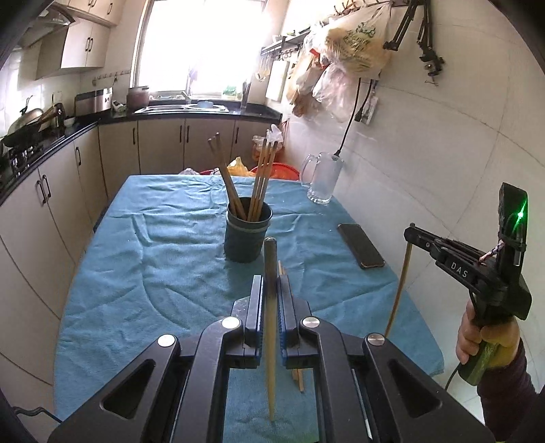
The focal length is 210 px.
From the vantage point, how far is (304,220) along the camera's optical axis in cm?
56.2

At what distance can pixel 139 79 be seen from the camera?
1356 mm

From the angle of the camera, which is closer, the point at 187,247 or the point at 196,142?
the point at 187,247

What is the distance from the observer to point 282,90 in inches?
54.16

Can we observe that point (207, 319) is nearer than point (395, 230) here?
Yes

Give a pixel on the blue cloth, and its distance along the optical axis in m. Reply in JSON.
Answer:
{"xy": [153, 273], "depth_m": 0.326}

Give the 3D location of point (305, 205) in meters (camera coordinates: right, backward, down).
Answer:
(0.103, -0.629, -0.066)

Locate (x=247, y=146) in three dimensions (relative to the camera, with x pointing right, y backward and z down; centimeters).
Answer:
(-18.2, -153.2, -62.2)

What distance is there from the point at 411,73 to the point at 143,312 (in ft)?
2.979

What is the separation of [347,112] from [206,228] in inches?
27.41

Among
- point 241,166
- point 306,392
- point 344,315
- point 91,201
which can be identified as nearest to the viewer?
point 306,392

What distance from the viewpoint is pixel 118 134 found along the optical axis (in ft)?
3.723

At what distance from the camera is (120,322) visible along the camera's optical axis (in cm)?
23.4

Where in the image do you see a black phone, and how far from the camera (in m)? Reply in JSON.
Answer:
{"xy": [361, 245], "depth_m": 0.512}

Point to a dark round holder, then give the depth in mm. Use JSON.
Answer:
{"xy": [247, 235], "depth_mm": 357}

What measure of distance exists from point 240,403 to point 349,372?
0.240 meters

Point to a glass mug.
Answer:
(322,179)

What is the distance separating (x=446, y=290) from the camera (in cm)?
39.8

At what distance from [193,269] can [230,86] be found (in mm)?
1946

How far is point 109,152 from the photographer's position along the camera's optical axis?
3.894ft

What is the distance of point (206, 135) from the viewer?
138.8 centimetres
